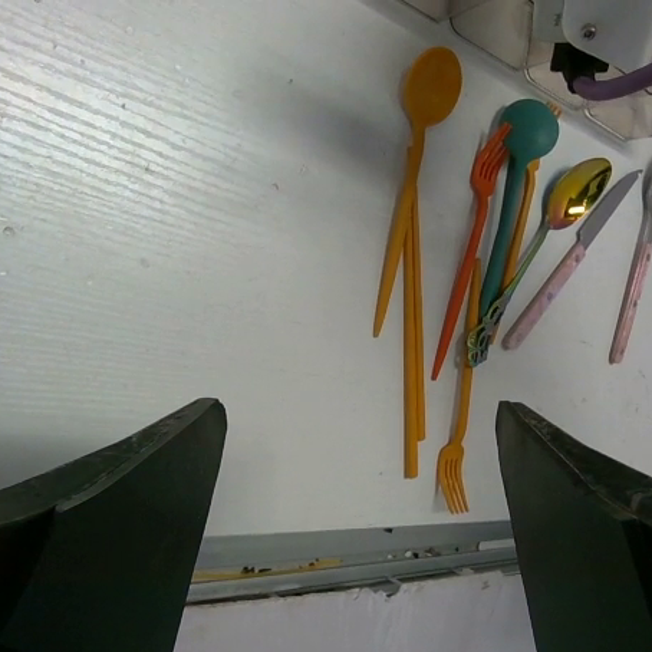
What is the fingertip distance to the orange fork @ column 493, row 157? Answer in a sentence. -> The gap from the gripper tips to the orange fork @ column 493, row 157 is around 11.5 in.
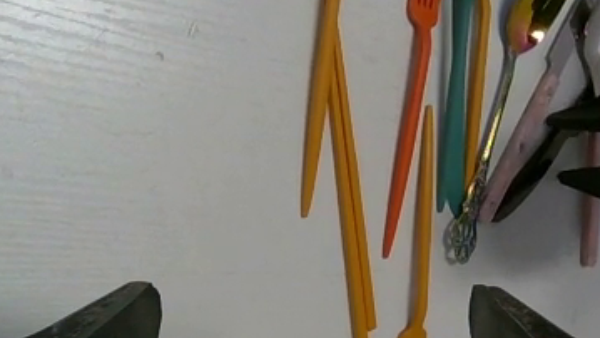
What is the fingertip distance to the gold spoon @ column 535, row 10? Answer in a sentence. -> The gap from the gripper tips to the gold spoon @ column 535, row 10 is around 12.7 in.
